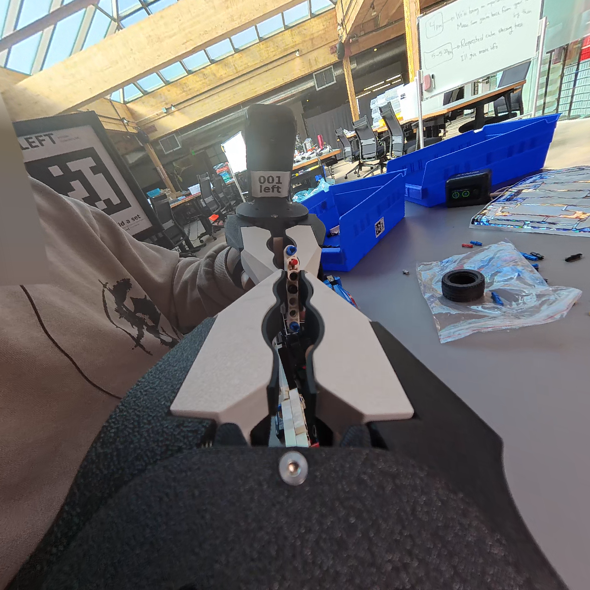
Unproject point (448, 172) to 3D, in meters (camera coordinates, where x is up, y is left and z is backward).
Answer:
(0.269, -0.337, -0.543)

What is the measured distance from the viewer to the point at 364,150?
4.38 meters

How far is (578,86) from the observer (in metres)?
3.49

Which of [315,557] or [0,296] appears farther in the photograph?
[0,296]

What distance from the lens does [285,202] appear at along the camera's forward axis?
26.4 centimetres

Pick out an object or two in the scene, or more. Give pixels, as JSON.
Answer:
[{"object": "clear bag", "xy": [498, 287]}]

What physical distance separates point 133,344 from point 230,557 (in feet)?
1.00

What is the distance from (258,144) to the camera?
0.22 m

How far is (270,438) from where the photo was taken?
230 mm

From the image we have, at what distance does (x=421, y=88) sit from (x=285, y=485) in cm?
325.8

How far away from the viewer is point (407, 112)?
12.210 feet

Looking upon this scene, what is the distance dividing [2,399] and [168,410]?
0.21 meters

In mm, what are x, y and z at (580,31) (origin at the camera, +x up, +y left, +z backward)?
(3418, -3709, -3214)

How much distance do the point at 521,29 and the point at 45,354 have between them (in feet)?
11.77

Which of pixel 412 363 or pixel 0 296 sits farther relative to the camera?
pixel 0 296

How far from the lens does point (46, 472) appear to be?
180 mm

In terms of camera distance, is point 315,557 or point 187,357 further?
point 187,357

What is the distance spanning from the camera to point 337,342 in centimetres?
8.5
